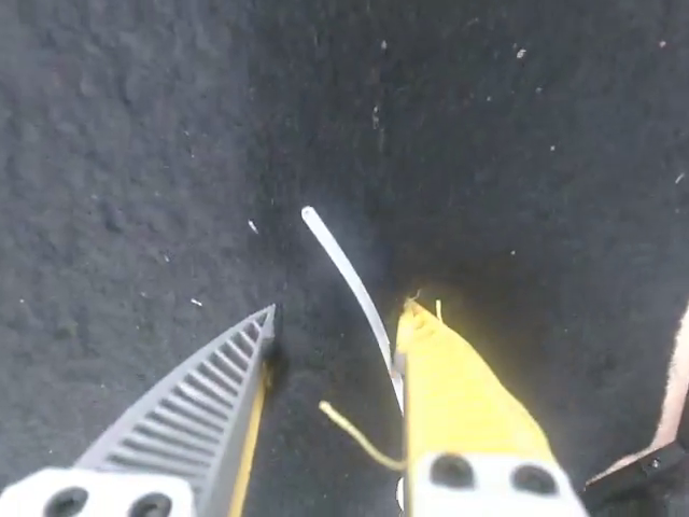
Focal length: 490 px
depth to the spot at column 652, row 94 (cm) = 13.0
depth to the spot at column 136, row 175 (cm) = 13.8
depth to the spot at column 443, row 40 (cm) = 12.5
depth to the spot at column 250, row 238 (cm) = 14.3
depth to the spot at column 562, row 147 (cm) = 13.5
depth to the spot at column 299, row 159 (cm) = 13.6
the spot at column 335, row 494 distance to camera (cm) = 17.4
